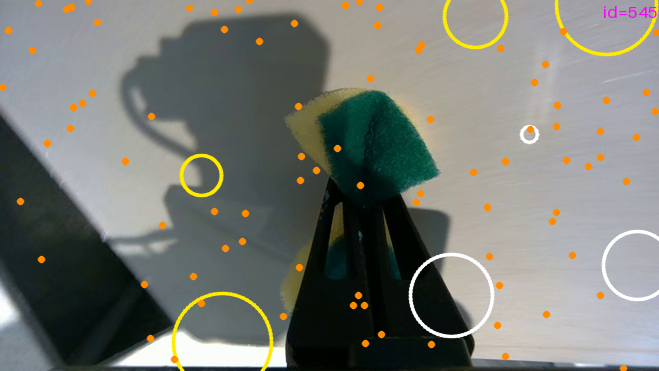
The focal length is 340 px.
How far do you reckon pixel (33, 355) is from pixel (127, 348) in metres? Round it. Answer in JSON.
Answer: {"answer_m": 0.07}
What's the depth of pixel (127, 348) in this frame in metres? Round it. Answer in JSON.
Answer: {"answer_m": 0.31}
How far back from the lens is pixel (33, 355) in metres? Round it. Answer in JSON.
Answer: {"answer_m": 0.28}
